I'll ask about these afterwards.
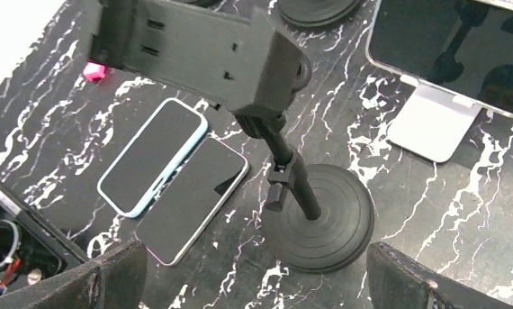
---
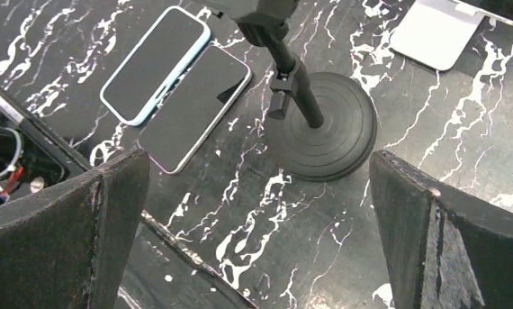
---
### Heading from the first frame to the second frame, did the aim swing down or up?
down

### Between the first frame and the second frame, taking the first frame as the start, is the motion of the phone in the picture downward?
no

